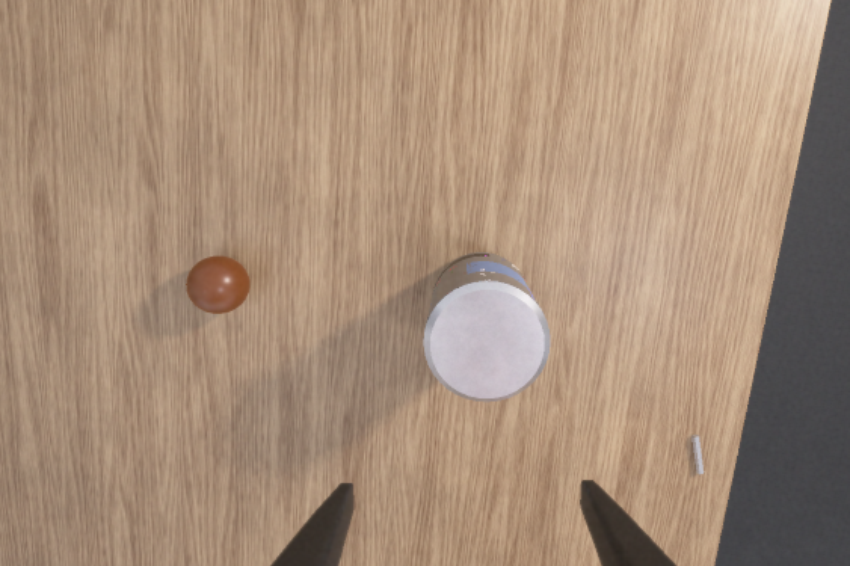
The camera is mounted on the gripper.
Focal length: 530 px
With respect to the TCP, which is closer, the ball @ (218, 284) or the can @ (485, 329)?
the can

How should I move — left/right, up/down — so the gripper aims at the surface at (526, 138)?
right 5.1 centimetres, up 11.4 centimetres

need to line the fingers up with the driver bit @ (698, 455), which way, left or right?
right

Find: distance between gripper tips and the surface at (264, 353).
30.7 centimetres

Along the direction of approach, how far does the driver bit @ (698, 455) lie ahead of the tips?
24.8 centimetres

